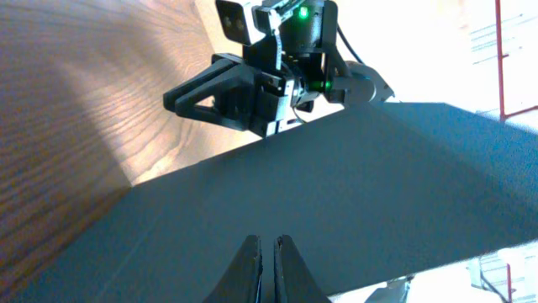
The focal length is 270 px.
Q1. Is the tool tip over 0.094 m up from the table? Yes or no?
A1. yes

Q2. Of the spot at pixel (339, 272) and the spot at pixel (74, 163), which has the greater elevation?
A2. the spot at pixel (339, 272)

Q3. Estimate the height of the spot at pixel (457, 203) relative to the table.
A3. 0.256 m

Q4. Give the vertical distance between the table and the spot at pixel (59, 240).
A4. 0.000 m

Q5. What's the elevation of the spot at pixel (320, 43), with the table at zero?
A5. 0.253 m

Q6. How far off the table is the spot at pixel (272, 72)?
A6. 0.191 m

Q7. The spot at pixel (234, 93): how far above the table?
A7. 0.148 m

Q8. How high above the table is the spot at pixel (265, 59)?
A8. 0.189 m

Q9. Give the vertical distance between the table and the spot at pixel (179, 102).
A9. 0.107 m

